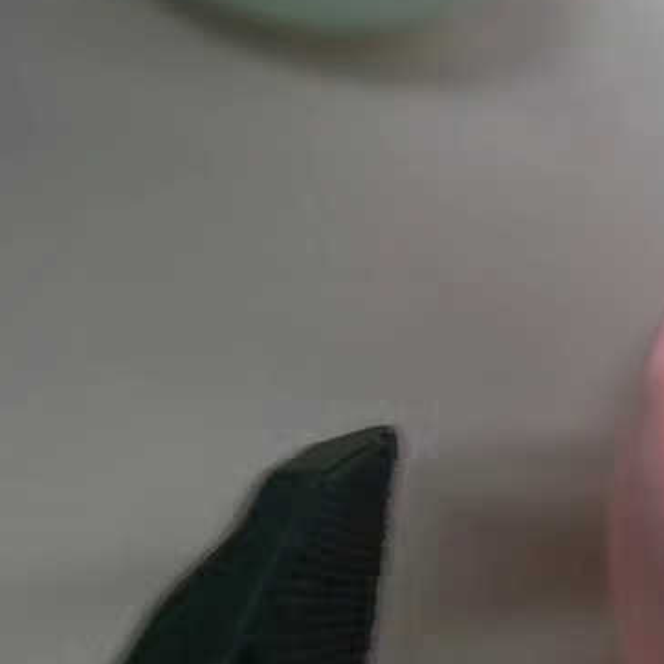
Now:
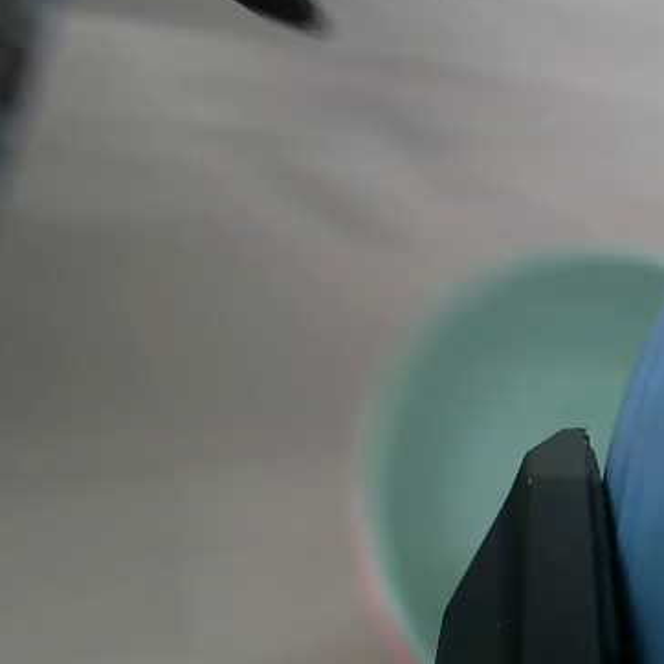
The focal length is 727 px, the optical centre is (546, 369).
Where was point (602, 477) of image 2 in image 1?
on the gripper
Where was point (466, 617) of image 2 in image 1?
on the gripper
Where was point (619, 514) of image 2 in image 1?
on the gripper
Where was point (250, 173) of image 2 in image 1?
out of view
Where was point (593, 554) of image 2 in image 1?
on the gripper
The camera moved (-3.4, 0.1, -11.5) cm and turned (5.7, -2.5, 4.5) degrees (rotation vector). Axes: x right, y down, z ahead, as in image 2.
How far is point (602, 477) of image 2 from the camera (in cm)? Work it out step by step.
Same point in image 1: it moves with the camera, so can't triangulate
Depth ≈ 8.0 cm
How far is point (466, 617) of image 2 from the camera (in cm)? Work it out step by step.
Same point in image 1: it moves with the camera, so can't triangulate
Depth ≈ 6.4 cm
